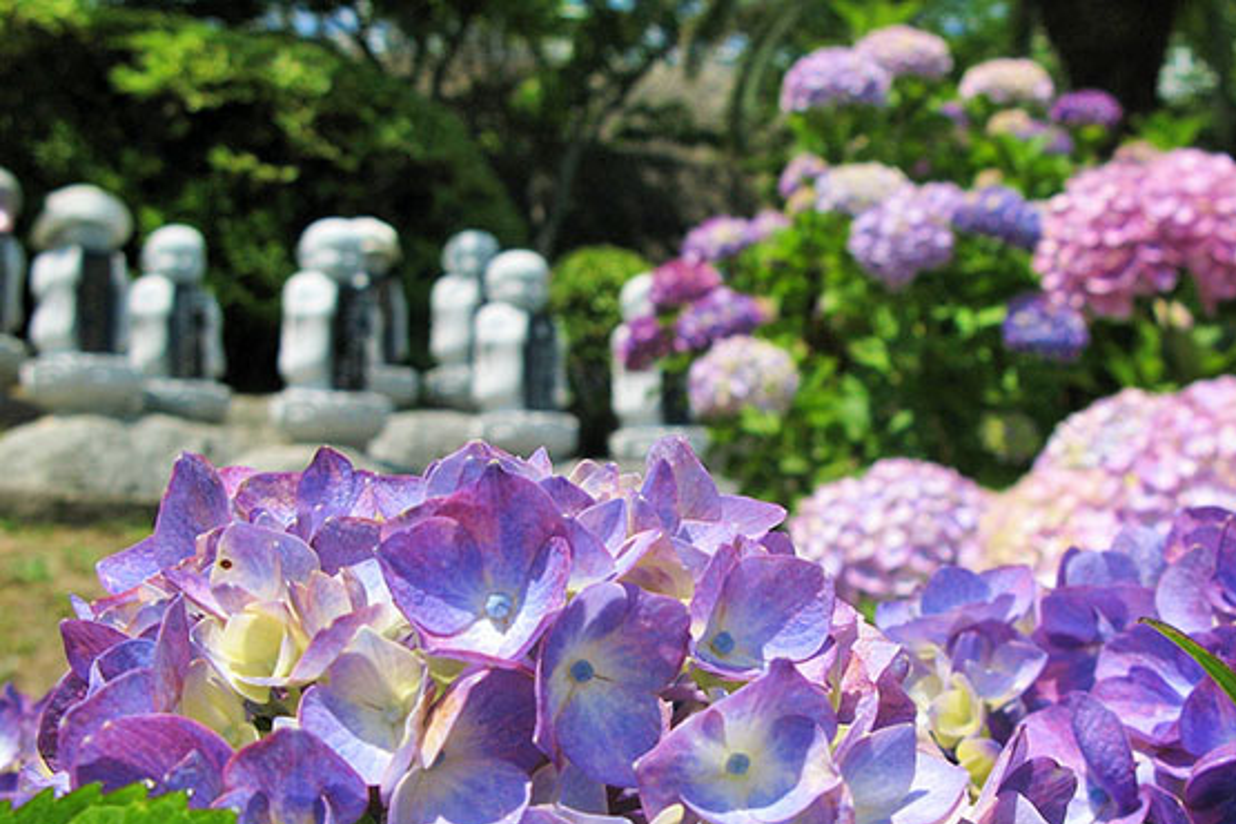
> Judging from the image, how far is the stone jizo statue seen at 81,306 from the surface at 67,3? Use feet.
5.6 feet.
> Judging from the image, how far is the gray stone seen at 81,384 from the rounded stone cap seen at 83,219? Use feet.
1.1 feet.
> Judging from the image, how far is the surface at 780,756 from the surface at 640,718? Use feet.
0.4 feet.
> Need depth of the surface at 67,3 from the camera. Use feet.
18.3 feet.
